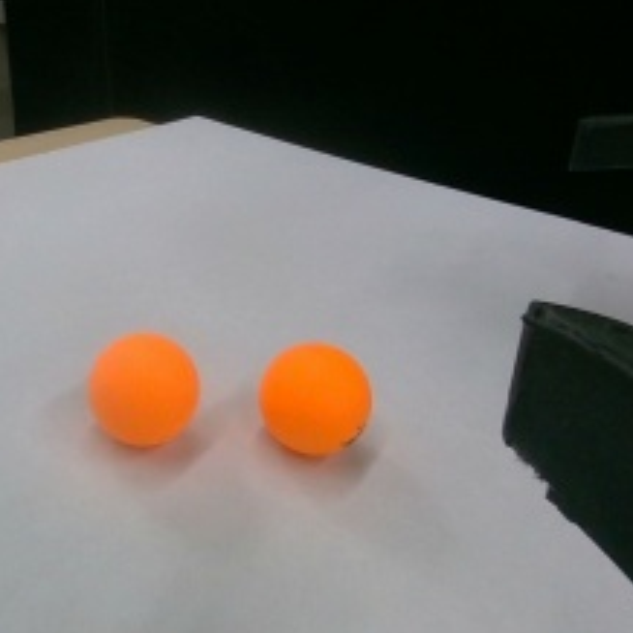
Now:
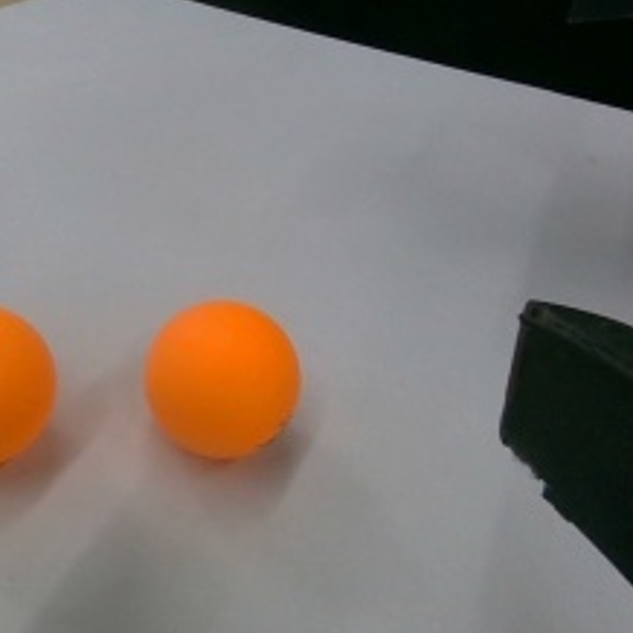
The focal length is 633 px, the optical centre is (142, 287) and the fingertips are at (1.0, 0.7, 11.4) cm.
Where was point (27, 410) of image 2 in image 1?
[179, 407]
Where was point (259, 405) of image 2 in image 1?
[342, 414]
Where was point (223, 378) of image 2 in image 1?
[318, 390]
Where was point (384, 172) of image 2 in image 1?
[436, 275]
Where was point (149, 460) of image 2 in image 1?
[259, 455]
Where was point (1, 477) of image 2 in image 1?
[155, 457]
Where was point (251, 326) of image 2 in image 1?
[337, 360]
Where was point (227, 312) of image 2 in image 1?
[320, 349]
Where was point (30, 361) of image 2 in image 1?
[183, 373]
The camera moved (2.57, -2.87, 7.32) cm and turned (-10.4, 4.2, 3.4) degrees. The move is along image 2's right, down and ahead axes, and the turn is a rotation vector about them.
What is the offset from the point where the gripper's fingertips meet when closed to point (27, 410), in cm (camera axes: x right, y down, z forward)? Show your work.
Same point in image 1: (179, 407)
Lens distortion: small
Corrected for the turn = (179, 407) rotated by (10.4, -4.2, -3.4) degrees = (136, 290)
Disparity in y = 290 - 410 = -120 px
Pixels from centre = 290 - 287 = 3 px
Depth = (focal length * move down - pixels from centre * move ahead) / disparity = (633 * (-2.87) - 3 * 7.32) / (-120) = (-1816.71 - 21.96) / (-120) = -1838.67 / (-120) = 15.3 cm
Right of the camera = (x - centre x) * depth / focal length = (27 - 142) * 15.3 / 633 = -2.8 cm
Down from the camera = (y - centre y) * depth / focal length = (410 - 287) * 15.3 / 633 = 3.0 cm
From the fingertips = (right, down, depth) - fingertips = (-2.8, 3.0, 15.3) - (1.0, 0.7, 11.4) = (-3.8, 2.3, 3.9) cm
Between the fingers? no
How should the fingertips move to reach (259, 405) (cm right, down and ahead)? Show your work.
Same point in image 1: (342, 414)
Lens distortion: small
Corrected for the turn = (342, 414) rotated by (10.4, -4.2, -3.4) degrees = (292, 286)
Disparity in y = 286 - 405 = -119 px
Pixels from centre = 286 - 287 = -1 px
Depth = (focal length * move down - pixels from centre * move ahead) / disparity = (633 * (-2.87) - (-1) * 7.32) / (-119) = (-1816.71 - (-7.32)) / (-119) = -1809.39 / (-119) = 15.2 cm
Right of the camera = (x - centre x) * depth / focal length = (259 - 142) * 15.2 / 633 = 2.8 cm
Down from the camera = (y - centre y) * depth / focal length = (405 - 287) * 15.2 / 633 = 2.8 cm
From the fingertips = (right, down, depth) - fingertips = (2.8, 2.8, 15.2) - (1.0, 0.7, 11.4) = (1.8, 2.1, 3.8) cm
Between the fingers? no
